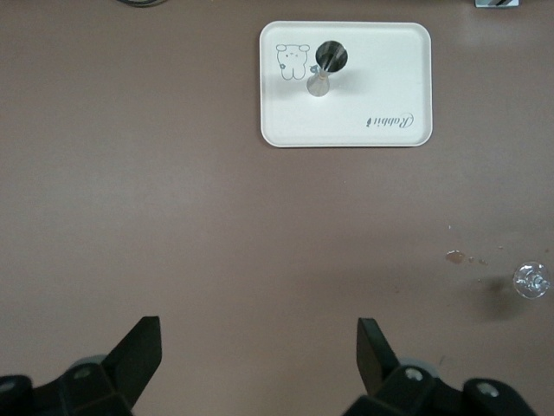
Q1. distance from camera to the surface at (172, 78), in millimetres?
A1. 586 millimetres

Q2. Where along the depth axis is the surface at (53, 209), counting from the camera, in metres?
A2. 0.578 metres

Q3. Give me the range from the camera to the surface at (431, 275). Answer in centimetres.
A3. 61.6 centimetres

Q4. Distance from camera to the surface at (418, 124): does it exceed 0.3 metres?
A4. yes

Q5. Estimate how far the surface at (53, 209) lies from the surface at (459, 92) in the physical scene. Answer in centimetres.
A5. 75.7 centimetres

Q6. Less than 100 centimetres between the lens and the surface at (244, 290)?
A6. yes

